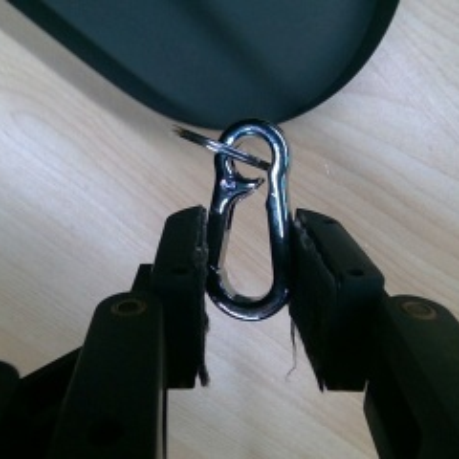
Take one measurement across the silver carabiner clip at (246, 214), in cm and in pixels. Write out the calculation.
Physical size ≈ 4.4 cm
Endpoints: (230, 127), (265, 317)
Size in pixels = √((265 - 230)² + (317 - 127)²) = 193 px
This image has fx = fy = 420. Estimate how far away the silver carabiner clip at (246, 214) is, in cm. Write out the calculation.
Depth = focal length × physical size / size in pixels = 420 × 4.4 / 193 = 9.6 cm
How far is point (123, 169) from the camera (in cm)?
22.1
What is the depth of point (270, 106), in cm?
21.5
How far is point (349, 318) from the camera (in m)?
0.075
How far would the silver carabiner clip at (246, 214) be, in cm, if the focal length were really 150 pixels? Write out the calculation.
Depth = focal length × physical size / size in pixels = 150 × 4.4 / 193 = 3.4 cm
